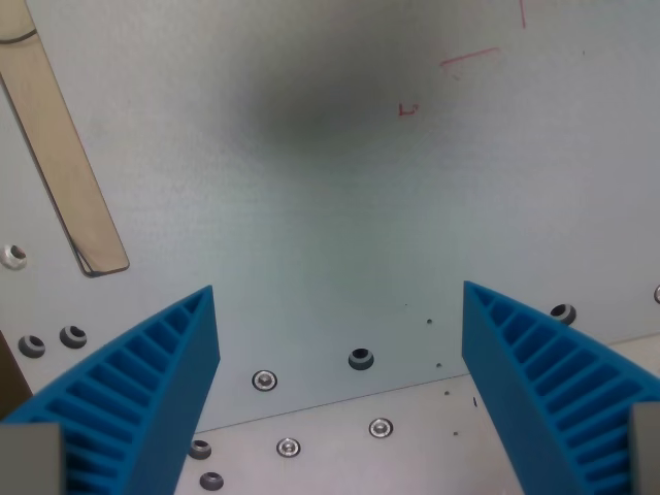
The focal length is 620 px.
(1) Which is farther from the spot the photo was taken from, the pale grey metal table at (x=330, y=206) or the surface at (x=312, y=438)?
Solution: the surface at (x=312, y=438)
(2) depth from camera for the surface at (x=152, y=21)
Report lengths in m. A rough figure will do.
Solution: 0.29 metres
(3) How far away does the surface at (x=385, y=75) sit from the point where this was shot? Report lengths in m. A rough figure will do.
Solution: 0.30 metres
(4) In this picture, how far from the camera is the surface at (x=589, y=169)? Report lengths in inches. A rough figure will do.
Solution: 13 inches
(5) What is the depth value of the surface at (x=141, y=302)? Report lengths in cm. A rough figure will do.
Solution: 35 centimetres
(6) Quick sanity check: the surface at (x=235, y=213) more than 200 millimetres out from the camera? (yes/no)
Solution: yes
